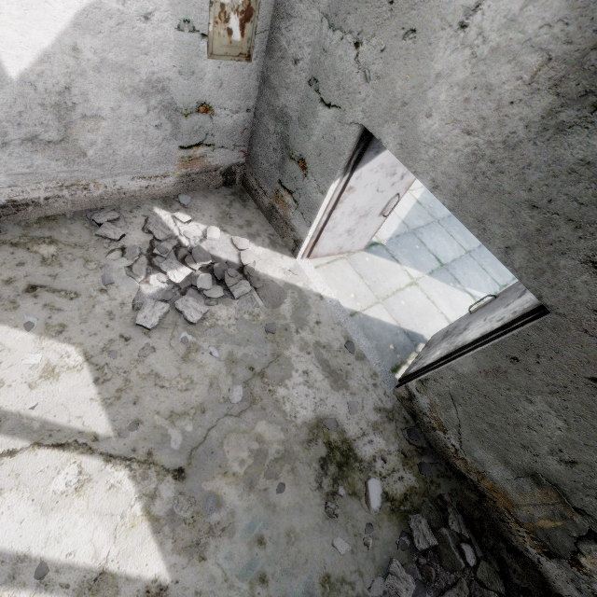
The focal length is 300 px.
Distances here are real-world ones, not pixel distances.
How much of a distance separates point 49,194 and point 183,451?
344 centimetres

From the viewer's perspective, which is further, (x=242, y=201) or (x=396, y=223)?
(x=396, y=223)

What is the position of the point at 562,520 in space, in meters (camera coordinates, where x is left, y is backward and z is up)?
(-2.46, -2.77, -2.07)

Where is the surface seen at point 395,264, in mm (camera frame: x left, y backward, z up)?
(-1808, -5590, 638)

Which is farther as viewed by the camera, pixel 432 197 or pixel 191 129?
pixel 432 197

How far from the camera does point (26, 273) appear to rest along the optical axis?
3.38 m

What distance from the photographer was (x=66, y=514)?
248 cm

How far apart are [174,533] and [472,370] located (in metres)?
3.14

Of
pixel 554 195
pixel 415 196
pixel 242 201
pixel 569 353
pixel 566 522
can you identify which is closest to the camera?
pixel 554 195

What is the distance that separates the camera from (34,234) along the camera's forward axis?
365 centimetres

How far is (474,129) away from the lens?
226 centimetres

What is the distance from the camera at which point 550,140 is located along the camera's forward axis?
195cm

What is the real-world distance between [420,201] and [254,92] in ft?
15.2

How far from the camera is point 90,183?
3.81m

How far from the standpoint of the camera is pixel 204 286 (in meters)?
3.85

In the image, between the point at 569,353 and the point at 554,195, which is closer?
the point at 554,195

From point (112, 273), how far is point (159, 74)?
91.6 inches

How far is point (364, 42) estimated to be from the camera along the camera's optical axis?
106 inches

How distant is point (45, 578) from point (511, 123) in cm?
477

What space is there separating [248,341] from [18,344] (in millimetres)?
2321

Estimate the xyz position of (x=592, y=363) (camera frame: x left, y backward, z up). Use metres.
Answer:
(-2.15, -2.18, -0.47)

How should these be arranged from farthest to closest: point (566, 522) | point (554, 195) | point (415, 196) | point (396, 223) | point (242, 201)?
1. point (415, 196)
2. point (396, 223)
3. point (242, 201)
4. point (566, 522)
5. point (554, 195)

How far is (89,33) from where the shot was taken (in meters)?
2.71
